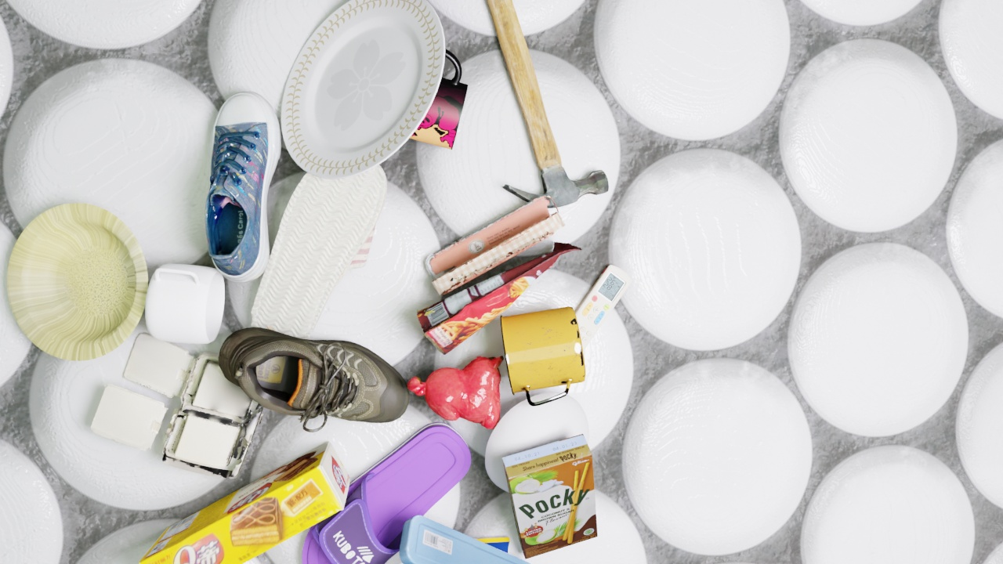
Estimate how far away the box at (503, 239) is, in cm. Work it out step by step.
Edge pixels: (432, 282), (558, 213)
Real size across the view ≈ 18.2 cm
Apparent size = √((558 − 432)² + (282 − 213)²) = 144 px
Focal length ≈ 720 px
Depth = focal length × real size ÷ apparent size = 720 × 18.2 ÷ 144 = 91.0 cm
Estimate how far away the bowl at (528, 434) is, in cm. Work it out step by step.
Edge pixels: (485, 467), (579, 404)
Real size across the view ≈ 14.4 cm
Apparent size = √((579 − 485)² + (467 − 404)²) = 113 px
Depth = focal length × real size ÷ apparent size = 720 × 14.4 ÷ 113 = 91.8 cm
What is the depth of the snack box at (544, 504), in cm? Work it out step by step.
Edge pixels: (544, 444), (566, 545)
Real size across the view ≈ 12.9 cm
Apparent size = √((566 − 544)² + (545 − 444)²) = 103 px
Depth = focal length × real size ÷ apparent size = 720 × 12.9 ÷ 103 = 90.2 cm
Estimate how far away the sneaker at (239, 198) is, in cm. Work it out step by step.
Edge pixels: (251, 92), (233, 281)
Real size across the view ≈ 22.4 cm
Apparent size = √((251 − 233)² + (281 − 92)²) = 190 px
Depth = focal length × real size ÷ apparent size = 720 × 22.4 ÷ 190 = 84.9 cm
